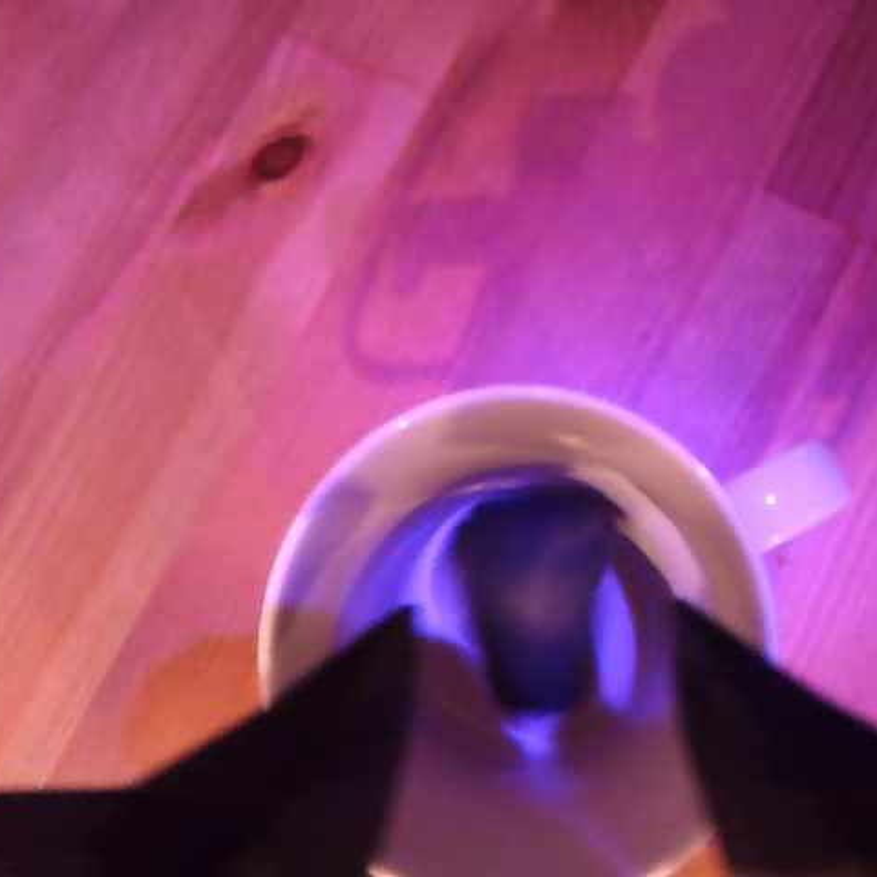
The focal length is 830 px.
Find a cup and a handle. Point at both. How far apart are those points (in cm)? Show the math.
Cup: at (413, 483), depth ≈ 15.0 cm
Handle: at (782, 497), depth ≈ 14.4 cm
Difference across the image ≈ 6.4 cm
Depth difference = 15.0 − 14.4 = 0.6 cm
Straight-line distance = √(difference across the image² + depth difference²) = √(6.4² + 0.6²) = 6.4 cm
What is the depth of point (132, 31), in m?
0.233
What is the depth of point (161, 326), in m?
0.219
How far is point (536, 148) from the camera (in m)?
0.223
